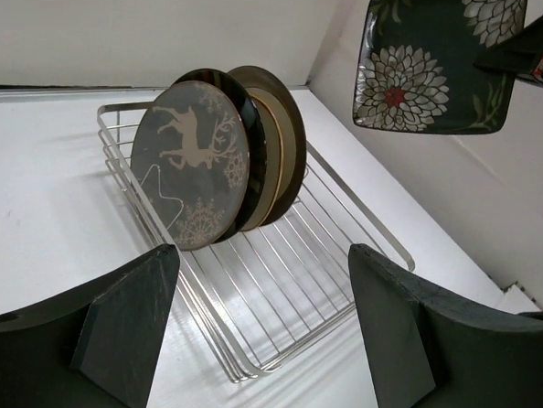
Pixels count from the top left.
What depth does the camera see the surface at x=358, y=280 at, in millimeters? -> That's 134 mm.
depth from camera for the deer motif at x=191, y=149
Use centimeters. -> 45.4 cm, roughly.
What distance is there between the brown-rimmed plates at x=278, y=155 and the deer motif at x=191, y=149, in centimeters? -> Roughly 11.2 cm in a straight line.
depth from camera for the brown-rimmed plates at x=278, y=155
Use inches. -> 17.0 in, roughly.
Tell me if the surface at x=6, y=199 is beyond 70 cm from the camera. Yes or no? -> no
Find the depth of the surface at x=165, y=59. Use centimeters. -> Maybe 73.2 cm.
